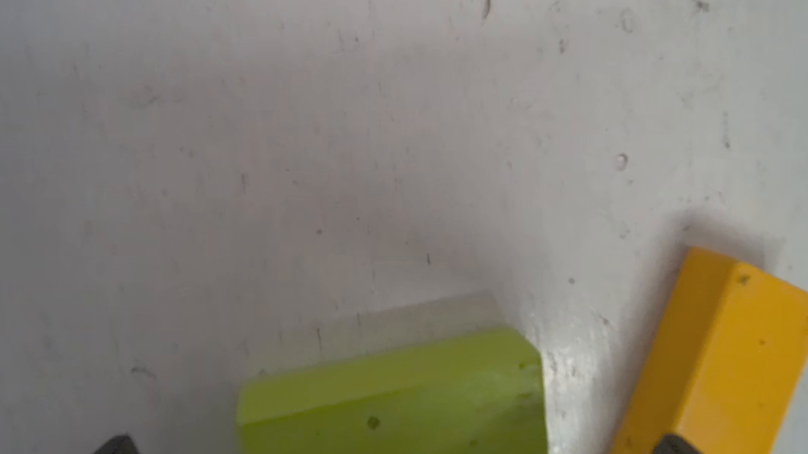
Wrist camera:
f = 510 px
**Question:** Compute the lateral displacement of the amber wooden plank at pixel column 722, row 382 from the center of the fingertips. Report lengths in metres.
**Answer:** 0.079 m right

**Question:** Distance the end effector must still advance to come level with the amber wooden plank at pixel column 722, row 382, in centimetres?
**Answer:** 1.9 cm

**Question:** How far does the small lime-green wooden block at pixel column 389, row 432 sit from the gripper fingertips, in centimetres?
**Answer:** 0.5 cm

